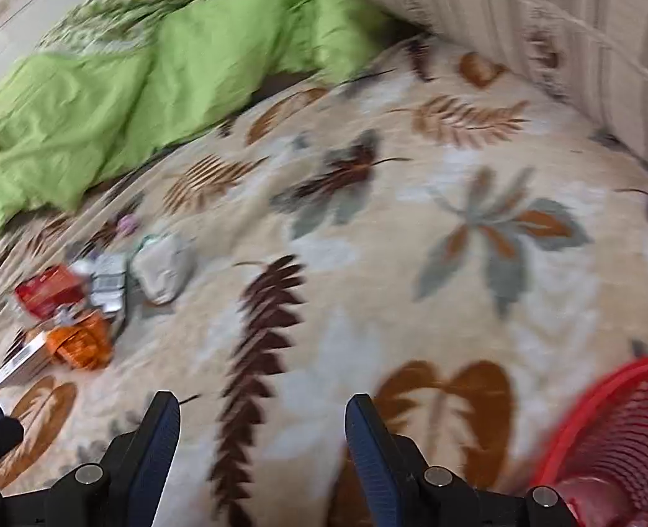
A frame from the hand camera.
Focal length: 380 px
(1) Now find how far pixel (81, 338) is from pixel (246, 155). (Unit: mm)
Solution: ~327mm
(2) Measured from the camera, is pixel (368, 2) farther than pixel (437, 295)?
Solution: yes
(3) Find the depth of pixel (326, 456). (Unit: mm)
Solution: ~210mm
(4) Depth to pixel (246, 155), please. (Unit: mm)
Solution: ~508mm
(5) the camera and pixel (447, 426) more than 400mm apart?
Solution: no
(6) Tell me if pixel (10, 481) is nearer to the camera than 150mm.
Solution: no
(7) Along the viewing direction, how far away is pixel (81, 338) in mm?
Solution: ~297mm
